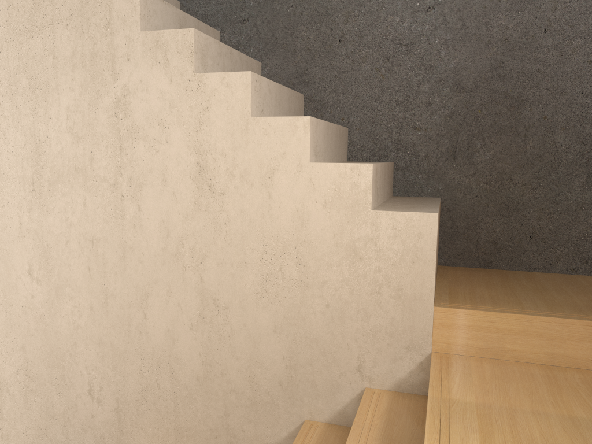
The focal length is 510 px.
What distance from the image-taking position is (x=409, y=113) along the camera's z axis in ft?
8.77

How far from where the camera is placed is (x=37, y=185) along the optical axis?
95.1 inches

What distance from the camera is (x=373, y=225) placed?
78.3 inches

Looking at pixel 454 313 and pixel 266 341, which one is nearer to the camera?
pixel 454 313

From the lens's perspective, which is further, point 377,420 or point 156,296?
point 156,296

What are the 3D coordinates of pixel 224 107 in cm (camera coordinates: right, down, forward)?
(-30, -47, 211)

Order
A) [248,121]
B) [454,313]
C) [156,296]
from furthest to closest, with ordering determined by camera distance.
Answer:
1. [156,296]
2. [248,121]
3. [454,313]

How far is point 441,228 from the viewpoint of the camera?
8.84ft

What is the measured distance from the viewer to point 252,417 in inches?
88.1

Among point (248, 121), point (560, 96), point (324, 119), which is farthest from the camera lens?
point (324, 119)

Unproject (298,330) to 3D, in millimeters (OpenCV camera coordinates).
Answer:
(11, 452, 2128)

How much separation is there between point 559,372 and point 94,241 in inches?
78.3

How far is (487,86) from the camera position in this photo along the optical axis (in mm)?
2552

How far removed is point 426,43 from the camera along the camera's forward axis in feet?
8.55

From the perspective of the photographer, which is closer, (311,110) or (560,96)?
(560,96)

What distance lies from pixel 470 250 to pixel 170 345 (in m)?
1.57

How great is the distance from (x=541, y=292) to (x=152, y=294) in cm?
170

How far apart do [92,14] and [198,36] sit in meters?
0.50

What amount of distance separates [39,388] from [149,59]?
1697 mm

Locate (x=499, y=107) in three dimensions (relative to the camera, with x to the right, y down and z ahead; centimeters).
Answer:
(101, -57, 255)

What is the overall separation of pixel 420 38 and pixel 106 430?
2490 mm

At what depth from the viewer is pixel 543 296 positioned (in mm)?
2130

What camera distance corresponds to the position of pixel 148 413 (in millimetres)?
2390
